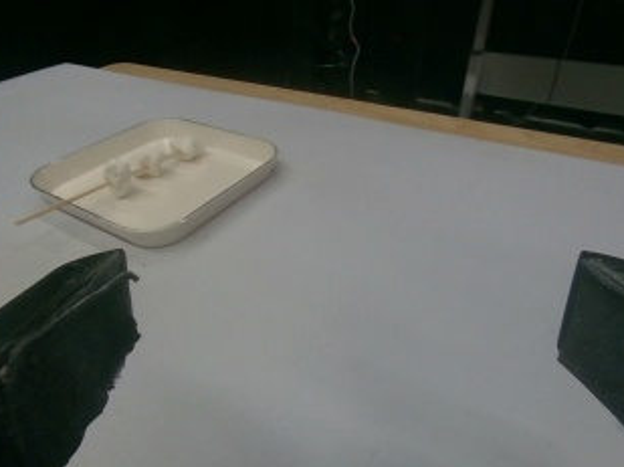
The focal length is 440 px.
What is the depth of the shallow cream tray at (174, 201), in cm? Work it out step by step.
Real size ≈ 15.6 cm
Opposite edges: (77, 217), (256, 139)
Size in pixels = √((256 - 77)² + (217 - 139)²) = 195 px
Distance = focal length × real size / size in pixels = 440 × 15.6 / 195 = 35.2 cm
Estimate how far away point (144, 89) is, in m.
0.549
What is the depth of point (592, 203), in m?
0.314
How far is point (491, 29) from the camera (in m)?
1.520
